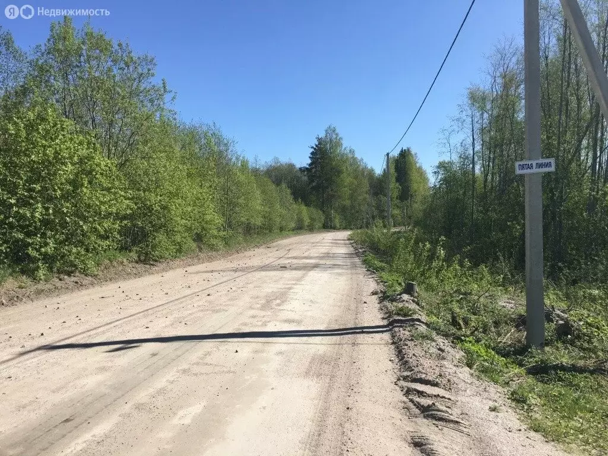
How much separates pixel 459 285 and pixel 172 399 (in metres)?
8.95

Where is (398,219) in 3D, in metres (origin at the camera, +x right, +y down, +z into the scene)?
(10.80, -0.91, 44.97)

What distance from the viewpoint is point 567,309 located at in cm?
904

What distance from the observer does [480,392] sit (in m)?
4.78

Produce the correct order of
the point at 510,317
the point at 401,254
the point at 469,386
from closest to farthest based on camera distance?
1. the point at 469,386
2. the point at 510,317
3. the point at 401,254

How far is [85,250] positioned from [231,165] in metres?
22.0

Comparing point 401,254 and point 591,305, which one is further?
point 401,254

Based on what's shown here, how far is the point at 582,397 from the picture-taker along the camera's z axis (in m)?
4.82

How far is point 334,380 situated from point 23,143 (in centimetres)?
1122

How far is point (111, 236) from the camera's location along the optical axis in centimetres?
1466

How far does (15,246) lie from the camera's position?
36.5ft

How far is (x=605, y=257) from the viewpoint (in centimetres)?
1373

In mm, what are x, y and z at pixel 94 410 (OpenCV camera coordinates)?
(-2153, 1878, 4055)

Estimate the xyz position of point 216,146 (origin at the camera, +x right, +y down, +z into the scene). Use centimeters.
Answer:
(-728, -679, 3278)

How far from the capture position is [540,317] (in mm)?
6336

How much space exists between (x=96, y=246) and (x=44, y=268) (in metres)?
2.10

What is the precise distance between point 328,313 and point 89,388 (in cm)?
521

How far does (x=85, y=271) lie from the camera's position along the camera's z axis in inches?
509

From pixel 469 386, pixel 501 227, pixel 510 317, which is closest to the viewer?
pixel 469 386

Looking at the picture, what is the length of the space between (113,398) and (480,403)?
4.09 metres

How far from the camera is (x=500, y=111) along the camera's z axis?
25.6 meters

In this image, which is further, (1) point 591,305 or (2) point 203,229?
(2) point 203,229

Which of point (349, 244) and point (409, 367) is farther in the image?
point (349, 244)
